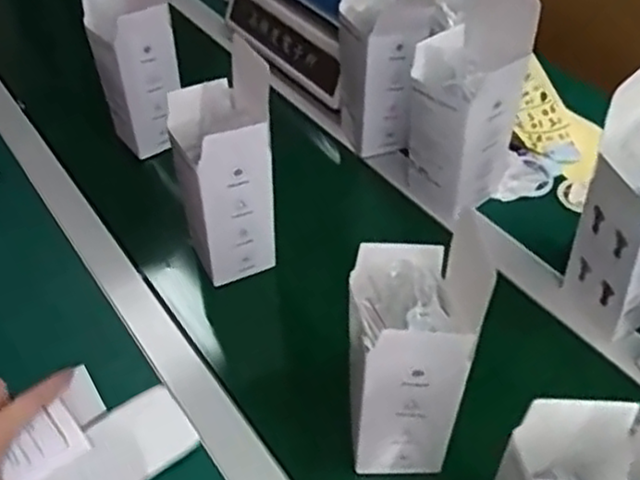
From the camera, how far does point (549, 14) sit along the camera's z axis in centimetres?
95.8

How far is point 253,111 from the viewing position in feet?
2.042

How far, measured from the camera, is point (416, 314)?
1.676 feet

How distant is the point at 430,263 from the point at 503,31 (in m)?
0.275

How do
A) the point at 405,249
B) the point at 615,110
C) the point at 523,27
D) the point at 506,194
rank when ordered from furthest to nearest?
the point at 506,194, the point at 523,27, the point at 615,110, the point at 405,249

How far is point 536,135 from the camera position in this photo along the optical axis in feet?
2.920

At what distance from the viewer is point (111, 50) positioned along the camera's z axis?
778mm

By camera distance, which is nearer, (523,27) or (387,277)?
(387,277)

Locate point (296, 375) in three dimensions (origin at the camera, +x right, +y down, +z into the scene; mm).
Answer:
(-34, 187, 980)

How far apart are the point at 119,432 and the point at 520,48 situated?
0.493m

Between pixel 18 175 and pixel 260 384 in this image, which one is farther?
pixel 260 384

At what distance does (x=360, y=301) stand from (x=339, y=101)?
1.313 feet

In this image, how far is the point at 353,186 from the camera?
94.8 cm

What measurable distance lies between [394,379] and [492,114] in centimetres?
31.5

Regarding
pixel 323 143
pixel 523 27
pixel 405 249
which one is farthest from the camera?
pixel 323 143

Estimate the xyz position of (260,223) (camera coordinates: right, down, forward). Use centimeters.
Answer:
(-6.0, -1.7, 69.8)

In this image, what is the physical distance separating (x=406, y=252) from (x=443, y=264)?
31 millimetres

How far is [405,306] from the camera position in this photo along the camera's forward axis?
1.694 ft

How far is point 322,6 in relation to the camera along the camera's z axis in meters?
1.091

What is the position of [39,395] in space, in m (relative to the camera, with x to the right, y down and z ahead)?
(-0.216, 0.119, 0.533)

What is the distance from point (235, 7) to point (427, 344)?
72.9 cm

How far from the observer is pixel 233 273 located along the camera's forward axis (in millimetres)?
730

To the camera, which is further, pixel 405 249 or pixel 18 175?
pixel 18 175
